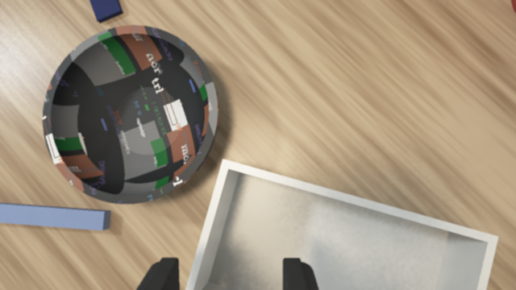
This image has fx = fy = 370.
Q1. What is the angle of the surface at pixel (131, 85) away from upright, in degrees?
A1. 62

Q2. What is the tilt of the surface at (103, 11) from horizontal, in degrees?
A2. 0

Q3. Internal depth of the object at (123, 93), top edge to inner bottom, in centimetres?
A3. 2.5

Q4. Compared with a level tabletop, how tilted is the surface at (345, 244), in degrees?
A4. 0

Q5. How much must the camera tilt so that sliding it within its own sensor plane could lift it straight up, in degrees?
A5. 83

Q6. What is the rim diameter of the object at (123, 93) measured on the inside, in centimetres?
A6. 8.0

